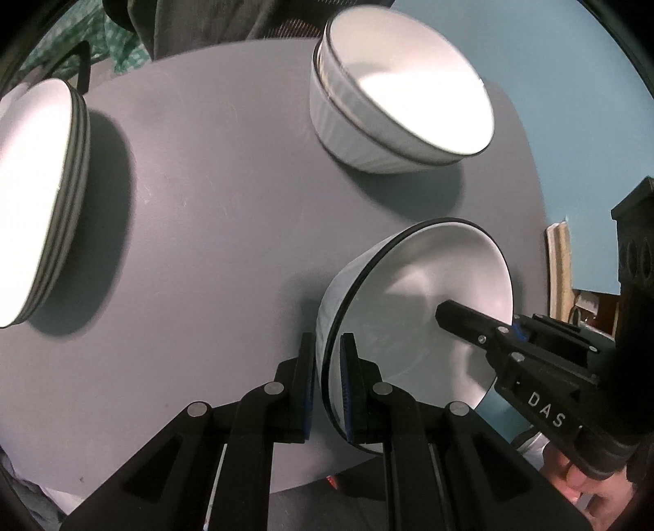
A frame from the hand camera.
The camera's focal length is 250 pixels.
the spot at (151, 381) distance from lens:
0.130 meters
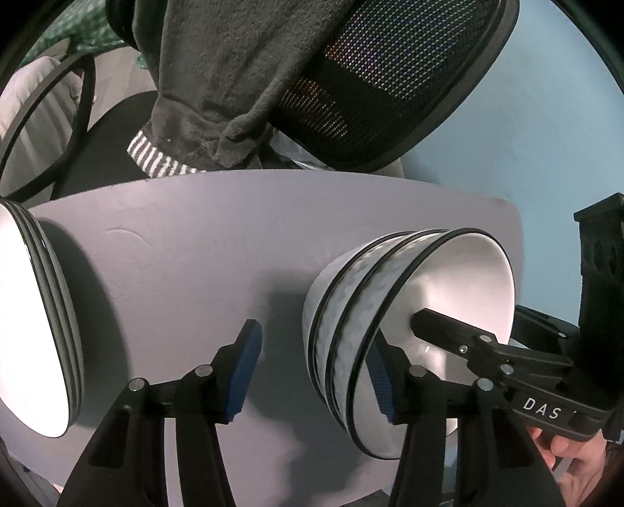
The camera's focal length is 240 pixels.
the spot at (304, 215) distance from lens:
0.142 meters
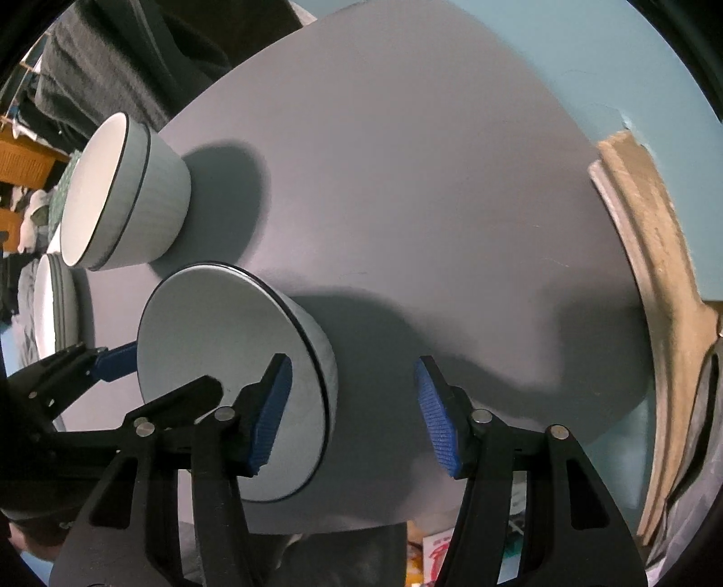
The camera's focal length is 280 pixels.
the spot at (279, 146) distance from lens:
0.151 meters
